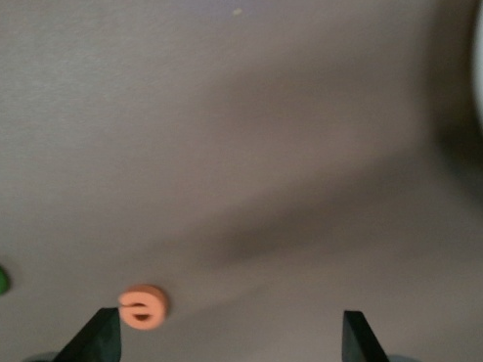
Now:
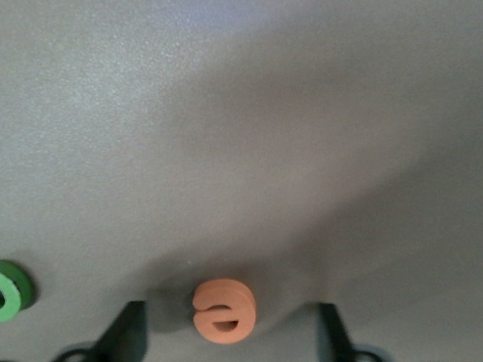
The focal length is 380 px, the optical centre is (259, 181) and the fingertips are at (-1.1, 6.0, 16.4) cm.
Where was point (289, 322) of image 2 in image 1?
[197, 316]
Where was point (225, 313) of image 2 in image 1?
[142, 309]
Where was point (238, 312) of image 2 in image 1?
[151, 309]
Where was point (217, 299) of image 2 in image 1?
[137, 299]
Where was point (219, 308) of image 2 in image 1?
[138, 305]
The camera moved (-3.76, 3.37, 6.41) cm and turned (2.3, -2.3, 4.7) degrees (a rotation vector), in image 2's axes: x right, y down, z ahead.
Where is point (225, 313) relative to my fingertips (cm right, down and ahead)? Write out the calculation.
In image 1: (142, 309)
Lens distortion: small
Without the rotation = (142, 309) rotated by (-2.3, 2.3, -4.7) degrees = (168, 333)
Shift in x = 168 - 225 = -57 px
Pixels from centre = 168 - 259 = -91 px
Depth = (focal length · move right - pixels from centre · move ahead) / shift = (380 · (-3.76) - (-91) · 6.41) / (-57) = (-1428.8 - (-583.31)) / (-57) = -845.49 / (-57) = 14.8 cm
Right of the camera = (x - centre x) · depth / focal length = (225 - 259) · 14.8 / 380 = -1.3 cm
Down from the camera = (y - centre y) · depth / focal length = (313 - 181) · 14.8 / 380 = 5.1 cm
Offset = (right, down, depth) - fingertips = (-1.3, 5.1, 14.8) - (-1.1, 6.0, 16.4) = (-0.2, -0.9, -1.6) cm
If I closed now, would that point be between the fingertips? yes
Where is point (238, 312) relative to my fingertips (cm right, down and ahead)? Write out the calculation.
In image 1: (151, 309)
Lens distortion: small
Without the rotation = (151, 309) rotated by (-2.3, 2.3, -4.7) degrees = (177, 333)
Shift in x = 177 - 238 = -61 px
Pixels from centre = 177 - 259 = -82 px
Depth = (focal length · move right - pixels from centre · move ahead) / shift = (380 · (-3.76) - (-82) · 6.41) / (-61) = (-1428.8 - (-525.62)) / (-61) = -903.18 / (-61) = 14.8 cm
Right of the camera = (x - centre x) · depth / focal length = (238 - 259) · 14.8 / 380 = -0.8 cm
Down from the camera = (y - centre y) · depth / focal length = (312 - 181) · 14.8 / 380 = 5.1 cm
Offset = (right, down, depth) - fingertips = (-0.8, 5.1, 14.8) - (-1.1, 6.0, 16.4) = (0.3, -0.9, -1.6) cm
If I closed now, would that point be between the fingertips? maybe
